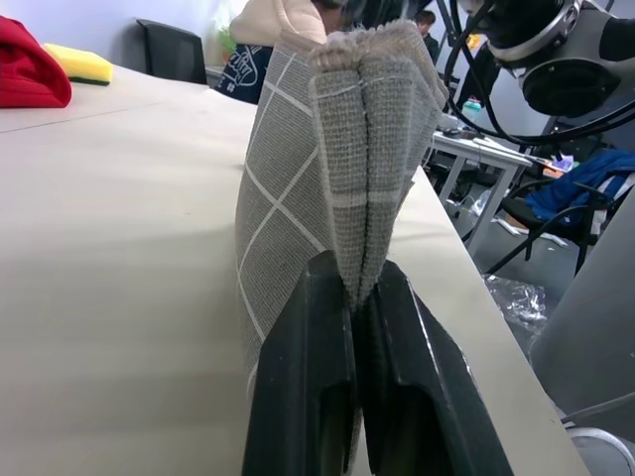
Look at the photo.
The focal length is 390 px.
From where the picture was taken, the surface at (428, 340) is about 2.5 inches away.
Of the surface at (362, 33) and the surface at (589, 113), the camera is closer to the surface at (362, 33).
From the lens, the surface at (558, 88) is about 11.5 inches away.
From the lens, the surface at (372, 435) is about 2.5 inches away.
